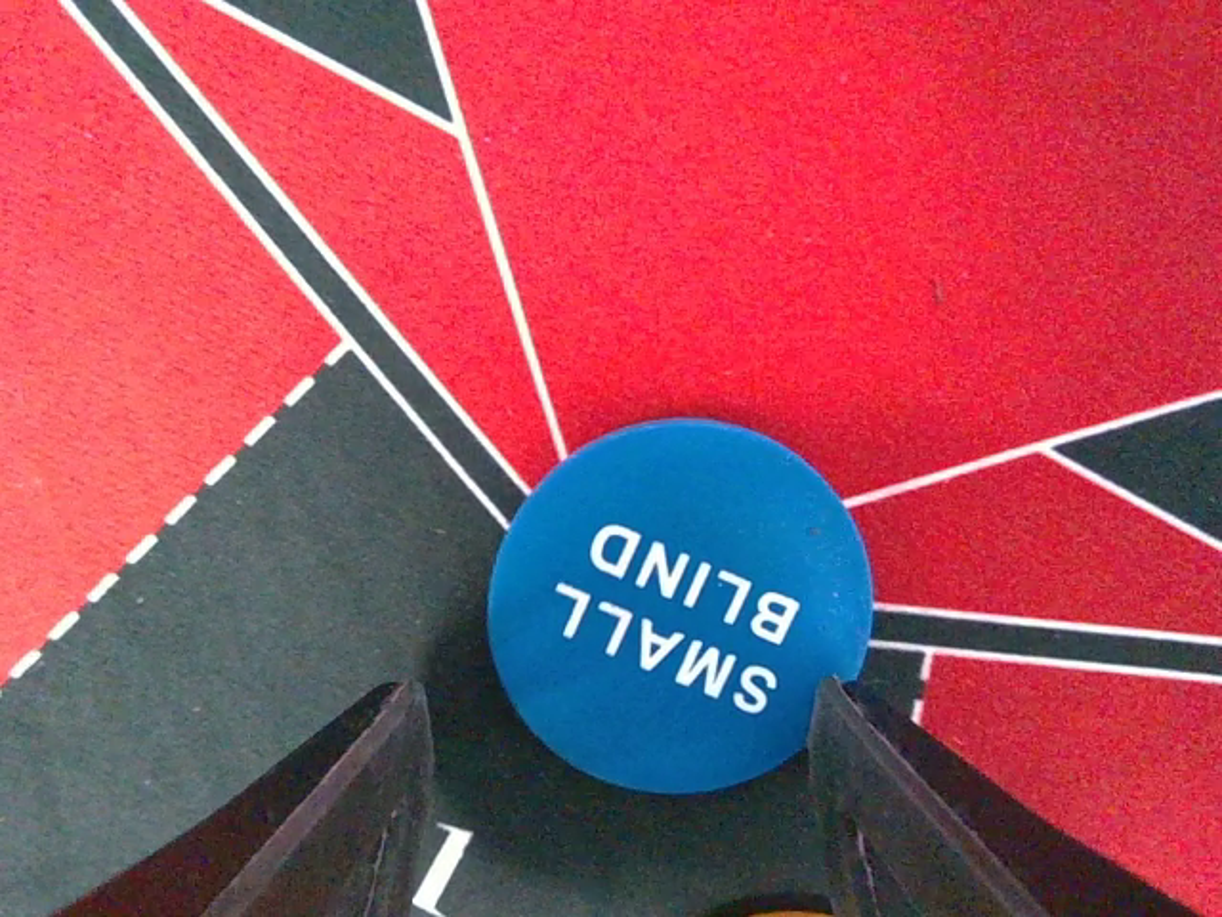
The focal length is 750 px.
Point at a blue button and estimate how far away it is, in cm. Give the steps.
Position in the image: (680, 593)
Opposite edges: (562, 757), (793, 454)
Span in pixels = sqrt((793 - 562)**2 + (757 - 454)**2) = 381 px
Real span ~ 4.8 cm
Depth = focal length * real span / span in pixels = 750 * 4.8 / 381 = 9.4 cm
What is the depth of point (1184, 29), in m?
0.093
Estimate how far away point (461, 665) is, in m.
0.099
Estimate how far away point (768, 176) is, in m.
0.095
